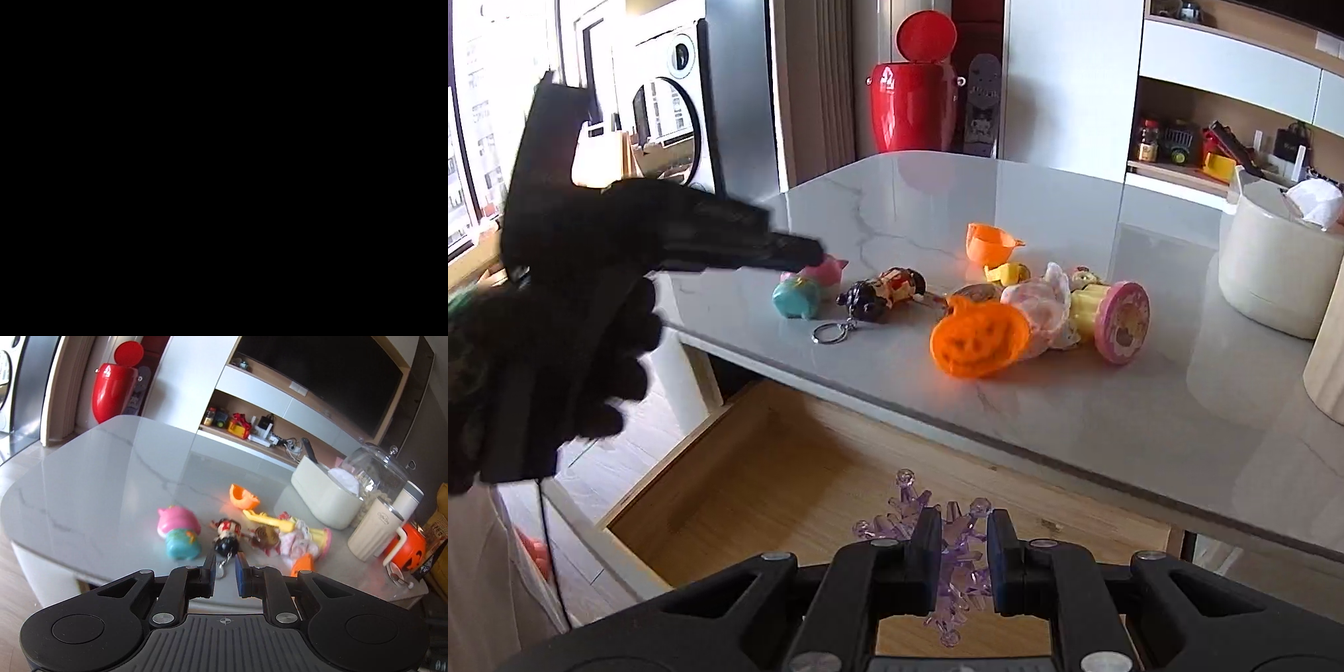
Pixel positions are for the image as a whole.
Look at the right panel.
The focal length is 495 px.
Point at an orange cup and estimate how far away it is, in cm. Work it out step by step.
Location: (991, 239)
Endpoints: (966, 236), (1009, 259)
Apparent size = sqrt((1009 - 966)^2 + (259 - 236)^2) = 49 px
Physical size: about 4.0 cm
Distance from the camera = focal length * physical size / apparent size = 495 * 4.0 / 49 = 40.4 cm
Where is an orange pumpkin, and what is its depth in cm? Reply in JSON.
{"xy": [981, 344], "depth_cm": 27.6}
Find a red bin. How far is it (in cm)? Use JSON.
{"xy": [915, 103], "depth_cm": 111.0}
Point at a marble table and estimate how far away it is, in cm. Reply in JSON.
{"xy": [1087, 420], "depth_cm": 25.4}
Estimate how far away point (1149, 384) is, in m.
0.28
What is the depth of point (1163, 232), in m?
0.46
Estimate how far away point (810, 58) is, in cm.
117.0
